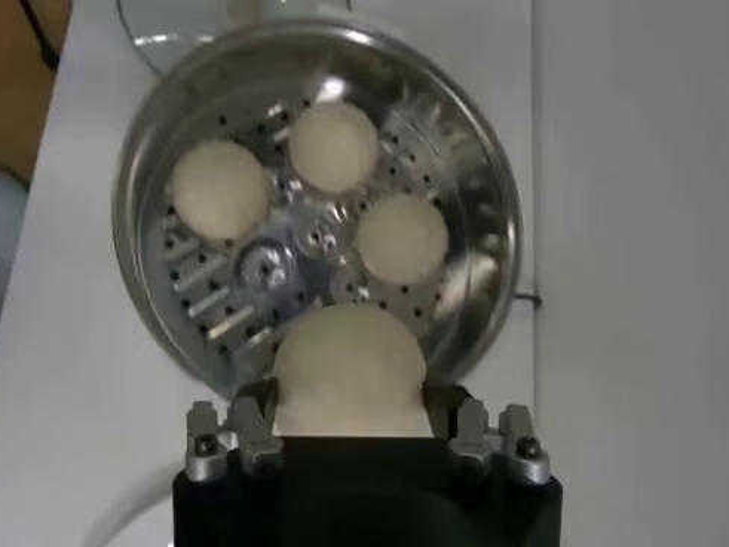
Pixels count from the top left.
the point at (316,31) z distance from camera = 37.6 centimeters
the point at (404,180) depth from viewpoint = 43.6 centimeters
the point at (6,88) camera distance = 115.0 centimeters
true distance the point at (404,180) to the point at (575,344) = 28.1 centimeters
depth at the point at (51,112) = 50.4 centimeters
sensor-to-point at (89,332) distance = 46.9 centimeters
